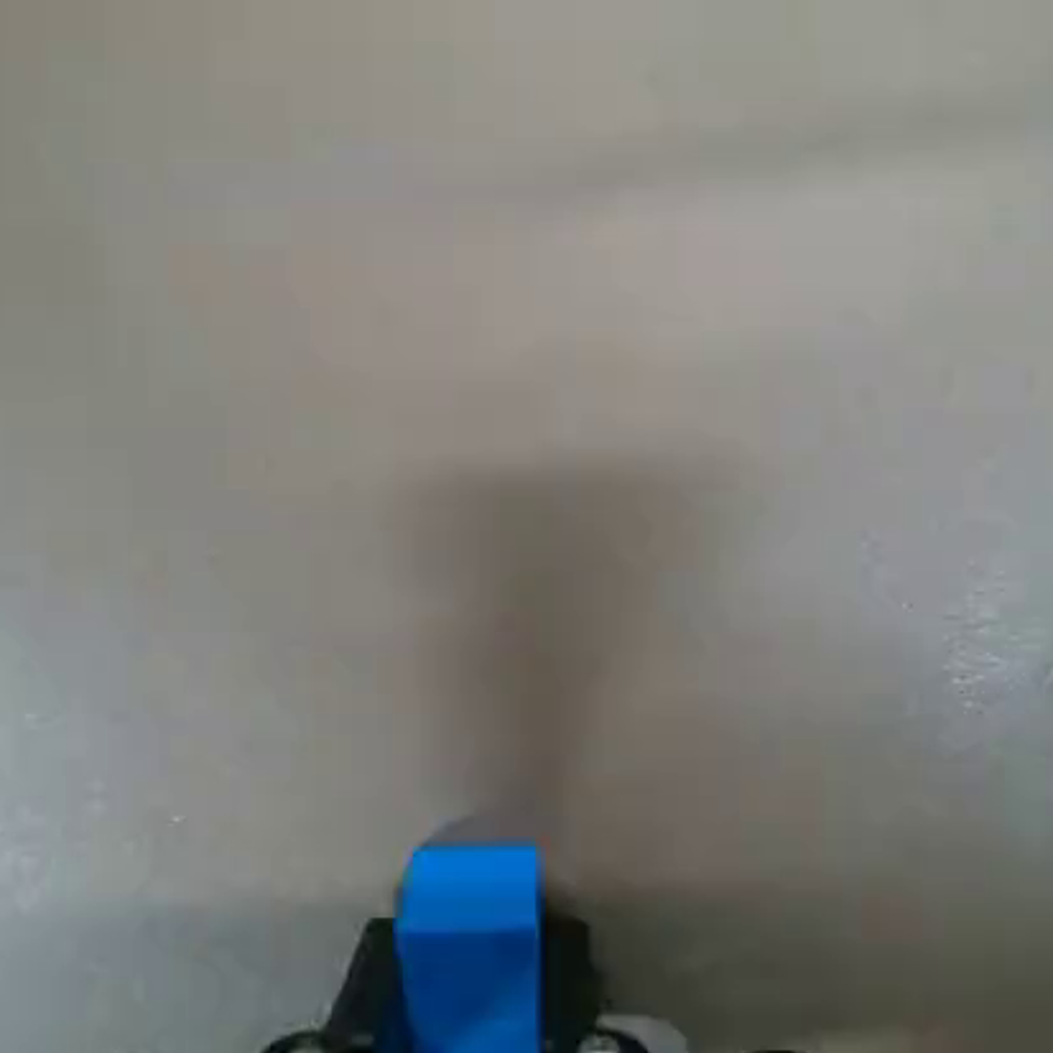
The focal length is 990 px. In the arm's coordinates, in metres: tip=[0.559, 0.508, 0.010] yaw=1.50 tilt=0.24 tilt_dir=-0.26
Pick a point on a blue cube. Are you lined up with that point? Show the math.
Blue cube: pixel (472, 924)
Going straight down, the gripper lands at: (484, 962)
Gap right in the picture ≈ 0.001 m
Gap up in the picture ≈ 0.022 m
Picture right, in the arm's axes = (cos(yaw), sin(yaw)) = (cos(1.50), sin(1.50)) = (0.071, 0.997)
Picture up, in the arm's axes = (-sin(yaw), cos(yaw)) = (-0.997, 0.071)
Move = gap right × picture right + gap up × picture up = 0.001 × (0.071, 0.997) + 0.022 × (-0.997, 0.071) = (-0.022, 0.003) m
New position = tip + move = (0.559, 0.508) + (-0.022, 0.003) = (0.537, 0.511) m
Distance to move = √((-0.022)² + 0.003²) = 0.022 m
Lined up (within 0.02 m)? 0.022 ≥ 0.02, so no
